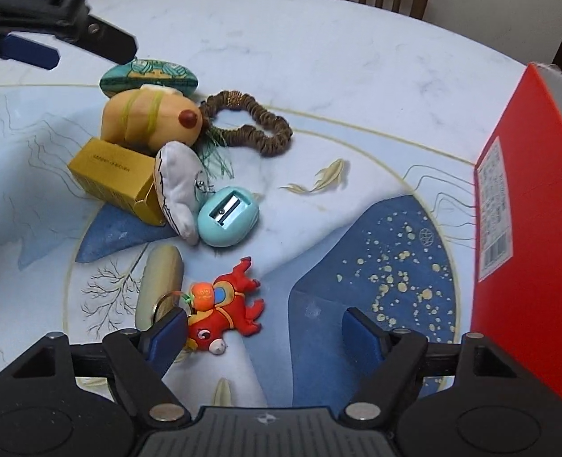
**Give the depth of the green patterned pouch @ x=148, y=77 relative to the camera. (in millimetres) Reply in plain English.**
The range from the camera to the green patterned pouch @ x=148, y=77 is 226 millimetres.

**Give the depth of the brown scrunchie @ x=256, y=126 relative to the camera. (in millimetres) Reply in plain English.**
The range from the camera to the brown scrunchie @ x=256, y=126 is 254 millimetres.

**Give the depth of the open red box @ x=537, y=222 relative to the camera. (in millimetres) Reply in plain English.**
The range from the camera to the open red box @ x=537, y=222 is 131 millimetres.

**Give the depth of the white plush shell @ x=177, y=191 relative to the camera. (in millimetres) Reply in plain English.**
The range from the camera to the white plush shell @ x=177, y=191 is 178 millimetres.

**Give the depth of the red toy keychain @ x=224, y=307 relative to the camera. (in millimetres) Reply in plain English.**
The range from the camera to the red toy keychain @ x=224, y=307 is 167 millimetres.

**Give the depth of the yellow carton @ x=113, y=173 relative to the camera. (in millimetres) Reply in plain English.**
The range from the camera to the yellow carton @ x=113, y=173 is 189 millimetres.

